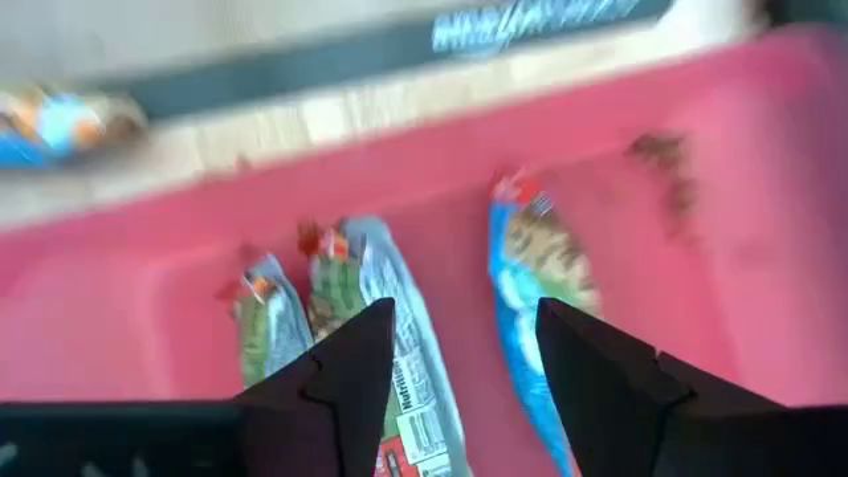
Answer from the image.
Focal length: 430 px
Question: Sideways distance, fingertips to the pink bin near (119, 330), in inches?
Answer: left by 5.4

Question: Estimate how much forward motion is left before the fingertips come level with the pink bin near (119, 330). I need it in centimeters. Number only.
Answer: 5.5

